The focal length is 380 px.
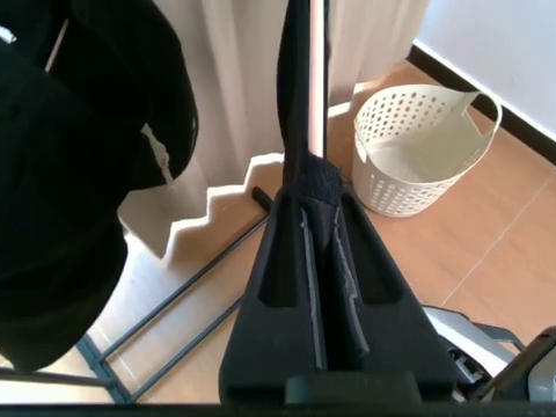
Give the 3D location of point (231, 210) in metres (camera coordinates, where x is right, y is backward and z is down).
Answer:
(-0.175, -1.407, 0.006)

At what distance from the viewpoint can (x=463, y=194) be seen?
1.437m

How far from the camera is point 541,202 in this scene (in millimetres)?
1408

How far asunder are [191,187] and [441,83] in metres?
1.233

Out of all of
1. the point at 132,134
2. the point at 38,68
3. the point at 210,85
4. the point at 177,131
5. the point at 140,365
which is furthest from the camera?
the point at 140,365

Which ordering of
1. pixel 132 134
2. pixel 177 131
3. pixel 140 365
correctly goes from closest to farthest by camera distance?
1. pixel 132 134
2. pixel 177 131
3. pixel 140 365

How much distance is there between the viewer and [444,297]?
1.271 meters

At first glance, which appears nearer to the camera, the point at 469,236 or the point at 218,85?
the point at 218,85

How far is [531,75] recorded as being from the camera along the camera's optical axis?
1373 millimetres

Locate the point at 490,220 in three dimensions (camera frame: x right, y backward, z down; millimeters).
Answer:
(802, -1387, 46)

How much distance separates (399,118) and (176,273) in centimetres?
98.3

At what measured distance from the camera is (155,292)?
1284mm

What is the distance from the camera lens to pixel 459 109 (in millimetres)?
1241

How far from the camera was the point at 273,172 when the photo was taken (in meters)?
1.460

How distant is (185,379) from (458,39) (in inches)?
65.01

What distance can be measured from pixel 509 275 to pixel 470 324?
0.446 meters

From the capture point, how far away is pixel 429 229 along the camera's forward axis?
1378 millimetres

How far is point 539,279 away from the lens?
4.211 feet

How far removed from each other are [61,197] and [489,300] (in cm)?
133.9

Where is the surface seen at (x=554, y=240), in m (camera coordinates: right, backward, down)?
(1.018, -1.342, 0.118)

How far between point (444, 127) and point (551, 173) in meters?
0.534

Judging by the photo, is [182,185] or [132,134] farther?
[182,185]
